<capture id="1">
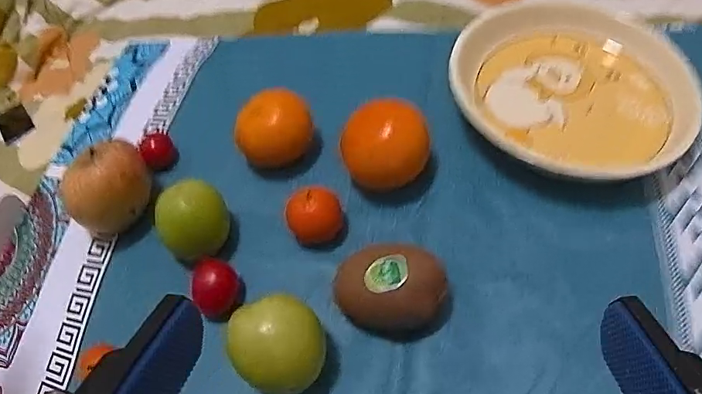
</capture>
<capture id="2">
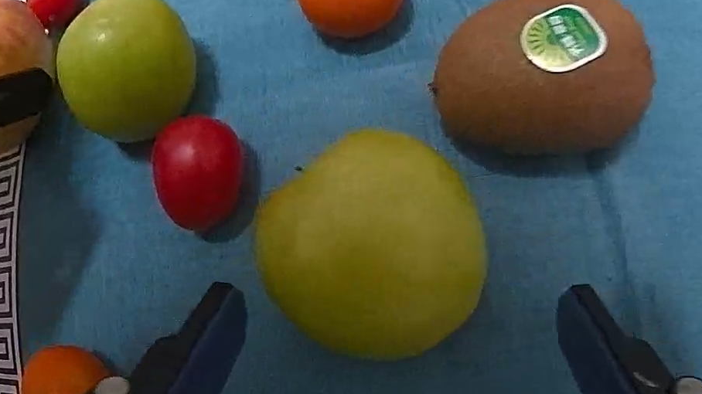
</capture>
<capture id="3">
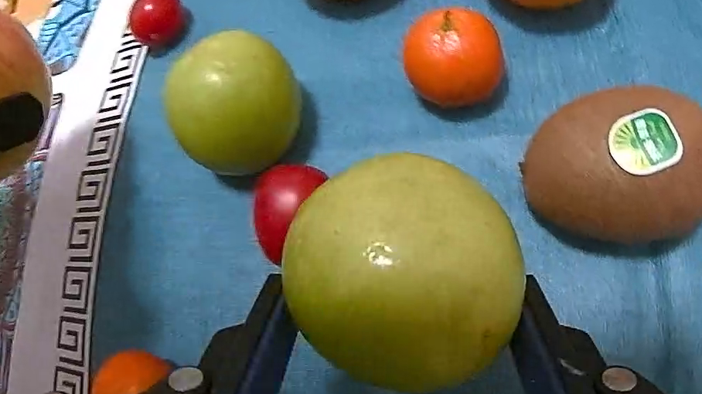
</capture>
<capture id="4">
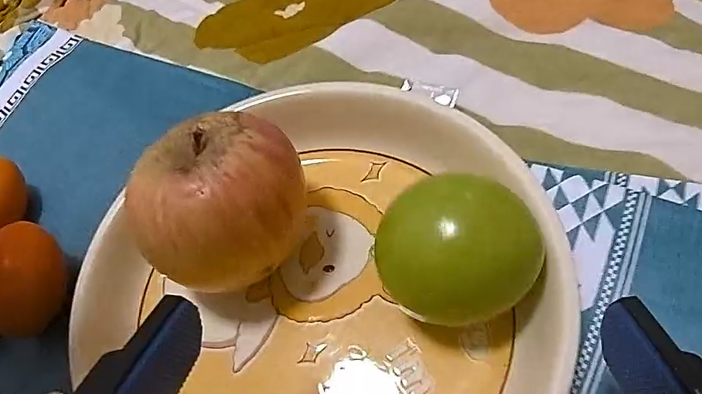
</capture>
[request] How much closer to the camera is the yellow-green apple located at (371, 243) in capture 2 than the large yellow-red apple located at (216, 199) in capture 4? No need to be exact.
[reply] 5cm.
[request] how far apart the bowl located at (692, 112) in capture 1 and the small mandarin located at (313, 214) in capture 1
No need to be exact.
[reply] 28cm.
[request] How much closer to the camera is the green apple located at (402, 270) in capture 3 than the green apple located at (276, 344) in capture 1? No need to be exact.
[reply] 13cm.
